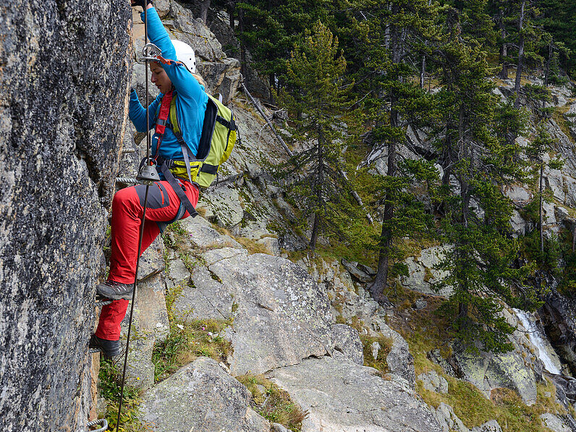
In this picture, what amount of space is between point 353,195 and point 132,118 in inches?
645

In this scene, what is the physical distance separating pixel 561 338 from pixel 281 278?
22756 mm

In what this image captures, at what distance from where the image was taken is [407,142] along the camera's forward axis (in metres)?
26.3

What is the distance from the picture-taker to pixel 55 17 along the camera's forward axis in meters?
2.61

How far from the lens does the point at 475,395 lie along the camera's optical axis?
696 inches

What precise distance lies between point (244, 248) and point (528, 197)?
1056 inches

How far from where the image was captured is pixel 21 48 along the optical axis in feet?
7.63

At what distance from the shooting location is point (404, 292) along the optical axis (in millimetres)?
21674

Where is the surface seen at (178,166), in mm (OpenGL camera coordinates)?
(-1153, 521, -4864)

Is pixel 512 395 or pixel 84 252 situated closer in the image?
pixel 84 252

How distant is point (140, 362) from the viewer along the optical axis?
6.46 meters

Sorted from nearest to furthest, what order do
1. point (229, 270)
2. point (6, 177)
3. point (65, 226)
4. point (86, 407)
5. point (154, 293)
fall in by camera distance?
point (6, 177) → point (65, 226) → point (86, 407) → point (154, 293) → point (229, 270)

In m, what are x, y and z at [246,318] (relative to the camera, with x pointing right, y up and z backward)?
(-0.89, -2.21, -9.73)

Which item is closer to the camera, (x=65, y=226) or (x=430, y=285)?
(x=65, y=226)

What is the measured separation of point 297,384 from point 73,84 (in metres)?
7.53

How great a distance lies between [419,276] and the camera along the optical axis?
74.5 ft

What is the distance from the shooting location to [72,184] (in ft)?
10.4

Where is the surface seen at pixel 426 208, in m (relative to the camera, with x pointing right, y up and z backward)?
(8.02, 0.44, -26.39)

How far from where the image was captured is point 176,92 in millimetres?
4558

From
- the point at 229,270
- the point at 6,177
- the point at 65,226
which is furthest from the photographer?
the point at 229,270

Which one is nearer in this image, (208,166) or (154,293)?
(208,166)

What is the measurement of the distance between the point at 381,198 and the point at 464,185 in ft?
12.3

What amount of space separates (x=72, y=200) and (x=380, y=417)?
7571 mm
